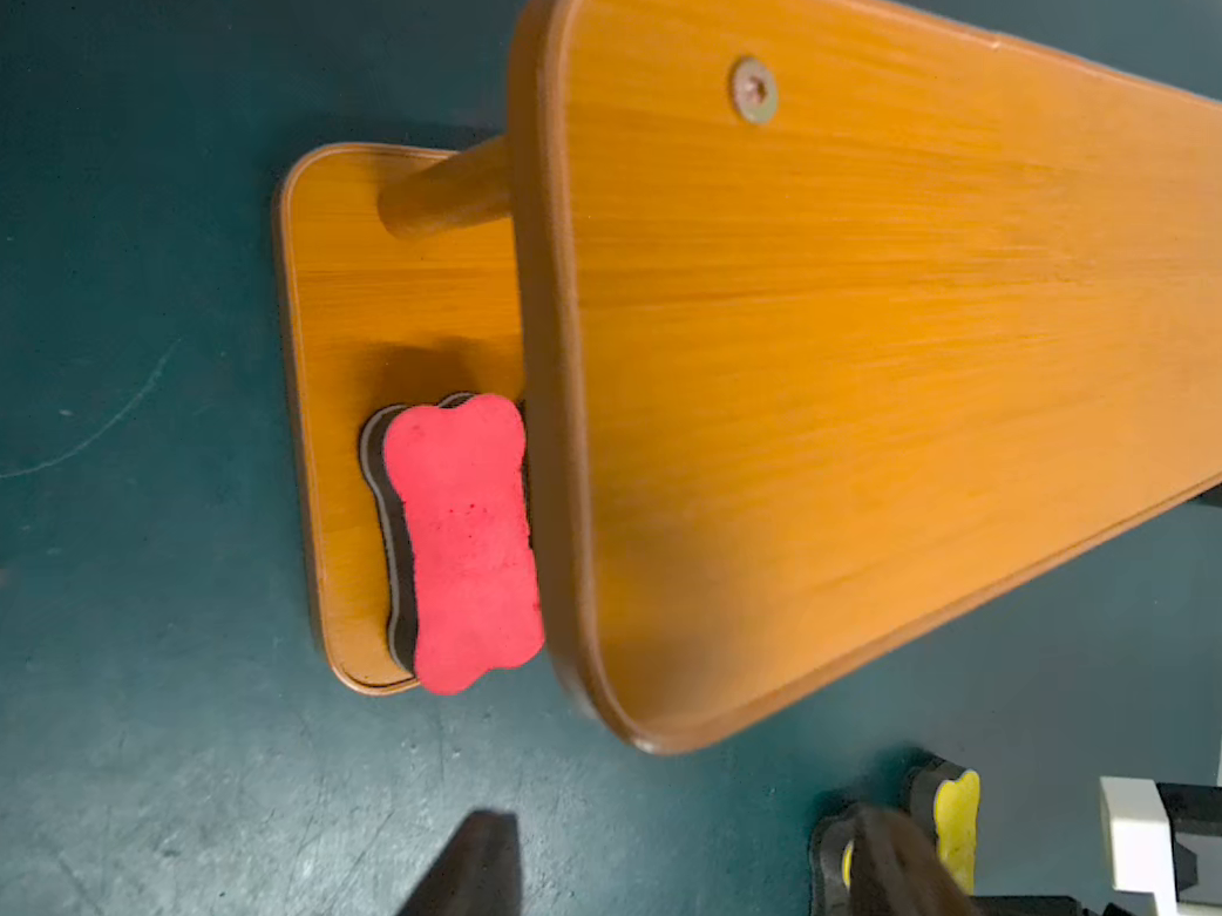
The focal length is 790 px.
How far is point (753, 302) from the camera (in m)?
0.10
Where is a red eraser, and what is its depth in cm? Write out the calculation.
Location: (455, 449)
Opposite edges: (446, 405), (471, 684)
Size in the image = √((471 − 446)² + (684 − 405)²) = 280 px
Real size ≈ 6.8 cm
Distance from the camera = focal length × real size ÷ size in the image = 790 × 6.8 ÷ 280 = 19.2 cm
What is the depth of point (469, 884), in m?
0.08
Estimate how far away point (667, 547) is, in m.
0.10
